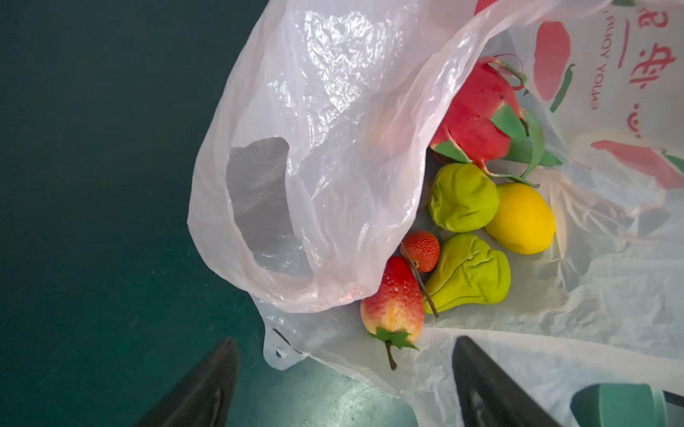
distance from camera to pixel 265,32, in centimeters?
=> 12.2 cm
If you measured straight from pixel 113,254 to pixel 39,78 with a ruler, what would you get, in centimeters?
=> 14.1 cm
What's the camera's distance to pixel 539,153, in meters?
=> 0.254 m
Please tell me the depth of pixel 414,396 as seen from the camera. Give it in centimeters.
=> 20.5 cm
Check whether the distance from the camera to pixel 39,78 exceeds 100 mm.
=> yes
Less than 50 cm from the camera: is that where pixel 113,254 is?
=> yes
